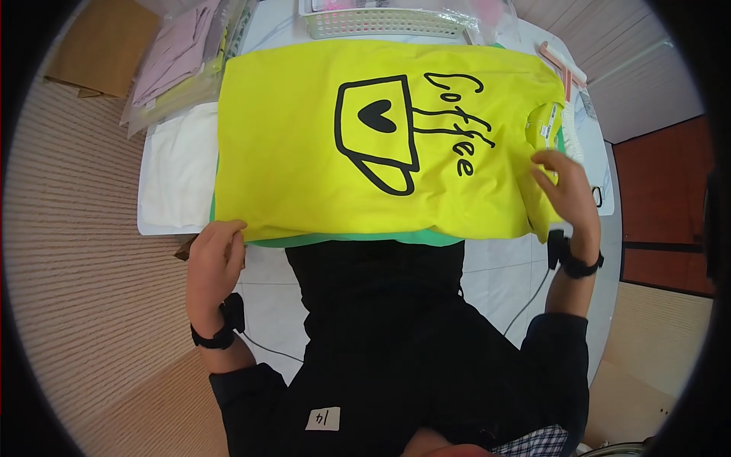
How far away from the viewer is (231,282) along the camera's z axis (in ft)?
0.828

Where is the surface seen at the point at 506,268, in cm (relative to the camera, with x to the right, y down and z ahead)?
(77.4, 23.1, 108.7)

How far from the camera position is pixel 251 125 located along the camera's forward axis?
312 mm

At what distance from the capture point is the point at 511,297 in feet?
3.602

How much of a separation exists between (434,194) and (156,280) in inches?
41.49

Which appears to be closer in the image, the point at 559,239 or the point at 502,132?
the point at 559,239

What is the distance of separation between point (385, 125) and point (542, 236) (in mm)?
341

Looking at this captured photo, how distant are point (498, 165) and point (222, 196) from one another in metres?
0.440

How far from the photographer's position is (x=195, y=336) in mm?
227

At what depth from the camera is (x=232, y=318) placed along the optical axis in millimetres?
293

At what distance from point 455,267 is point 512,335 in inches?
8.37

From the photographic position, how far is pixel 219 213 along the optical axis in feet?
1.052

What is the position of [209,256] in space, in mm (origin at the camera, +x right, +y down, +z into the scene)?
(-174, 34, 224)

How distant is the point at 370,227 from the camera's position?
0.310m

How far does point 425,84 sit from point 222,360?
538 mm

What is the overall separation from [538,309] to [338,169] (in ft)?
1.419

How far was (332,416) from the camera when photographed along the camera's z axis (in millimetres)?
176

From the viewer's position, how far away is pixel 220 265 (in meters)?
0.234

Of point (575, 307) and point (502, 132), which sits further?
point (502, 132)

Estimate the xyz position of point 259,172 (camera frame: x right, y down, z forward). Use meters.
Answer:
(-0.152, -0.079, 0.314)
